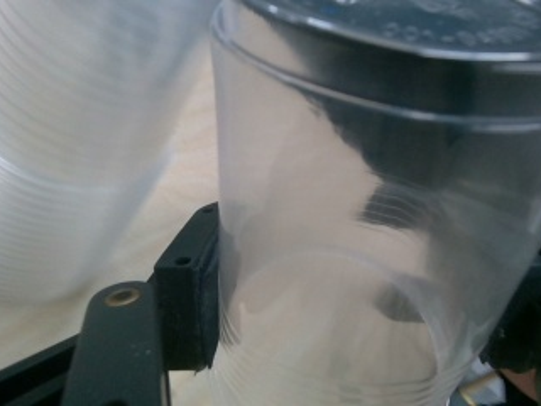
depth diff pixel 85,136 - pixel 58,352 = 6 cm
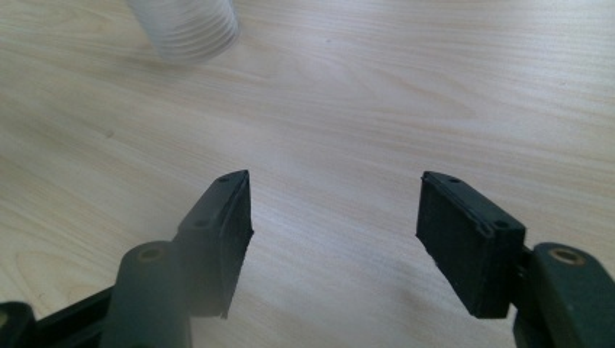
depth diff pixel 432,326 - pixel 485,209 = 4 cm
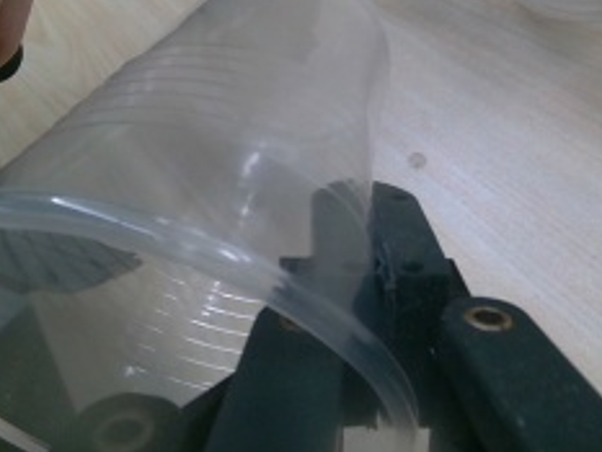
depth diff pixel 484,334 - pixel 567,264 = -9 cm
